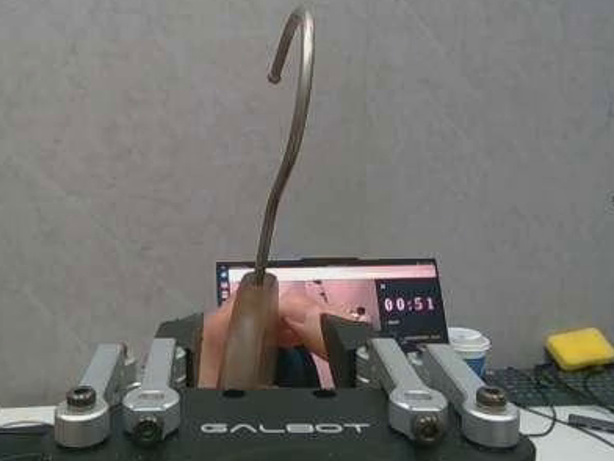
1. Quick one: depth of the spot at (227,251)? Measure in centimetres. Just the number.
102.8
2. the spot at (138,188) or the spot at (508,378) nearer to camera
spot at (138,188)
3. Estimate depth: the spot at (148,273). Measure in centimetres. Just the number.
99.9
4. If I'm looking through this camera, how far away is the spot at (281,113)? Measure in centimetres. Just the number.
103.0
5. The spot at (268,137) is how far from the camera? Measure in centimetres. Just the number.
103.2
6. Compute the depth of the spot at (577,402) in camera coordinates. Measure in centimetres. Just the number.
108.2
